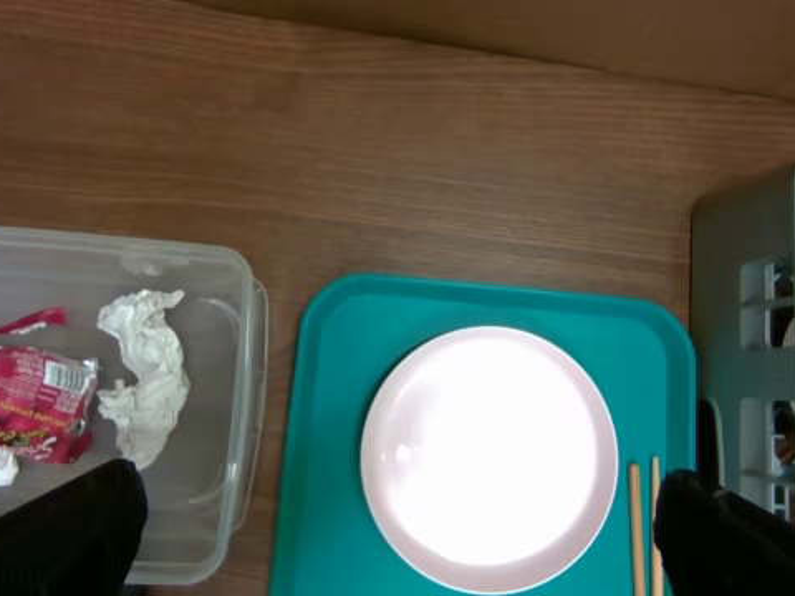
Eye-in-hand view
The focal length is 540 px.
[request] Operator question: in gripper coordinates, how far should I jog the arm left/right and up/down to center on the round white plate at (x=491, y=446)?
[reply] You'd move 2.6 inches to the right and 8.0 inches down.
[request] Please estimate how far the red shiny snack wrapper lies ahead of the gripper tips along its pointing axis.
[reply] About 9.0 inches along the axis.
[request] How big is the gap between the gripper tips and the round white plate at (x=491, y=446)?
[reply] My estimate: 12.7 inches.
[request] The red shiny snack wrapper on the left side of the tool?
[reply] yep
